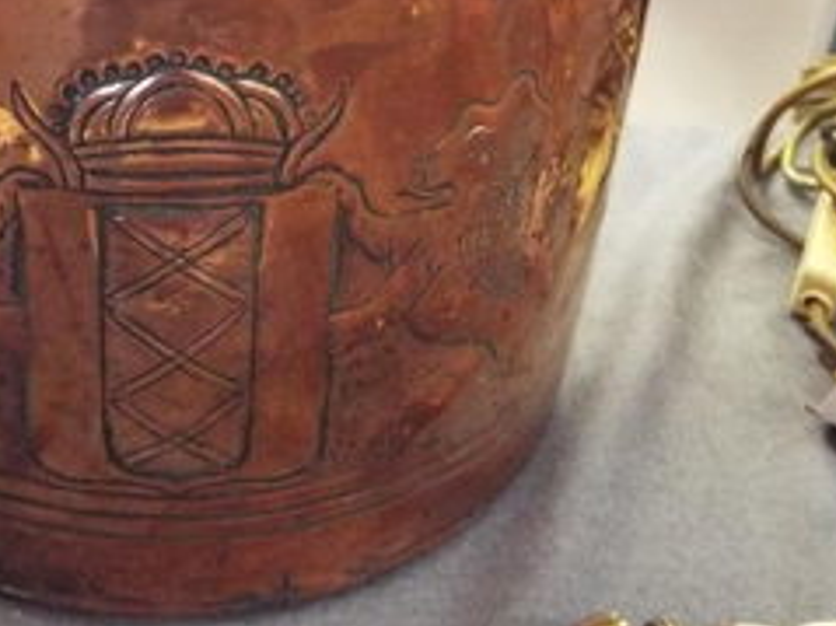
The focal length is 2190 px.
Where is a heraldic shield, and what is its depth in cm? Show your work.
Location: (180, 281)
Edges: (169, 484), (187, 64)
Size in the image = √((187 − 169)² + (484 − 64)²) = 420 px
True size ≈ 12.1 cm
Distance = focal length × true size ÷ size in the image = 2190 × 12.1 ÷ 420 = 63.1 cm
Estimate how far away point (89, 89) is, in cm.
59.9
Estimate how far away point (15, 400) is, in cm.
65.9
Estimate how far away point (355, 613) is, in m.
0.709
